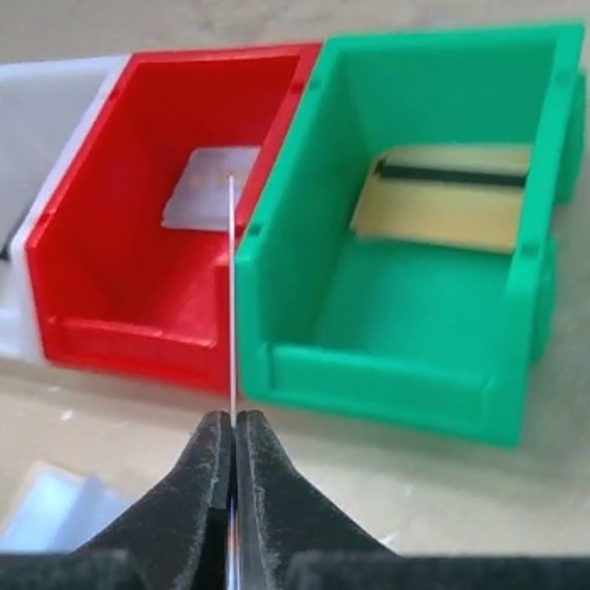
Would the robot find the green bin at (393, 329) narrow enough for its fingers, which open to 7 cm? Answer in JSON.
Answer: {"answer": false}
Must the green bin at (393, 329) go left or right to be in the horizontal centre of the picture? Answer in JSON.
Answer: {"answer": "left"}
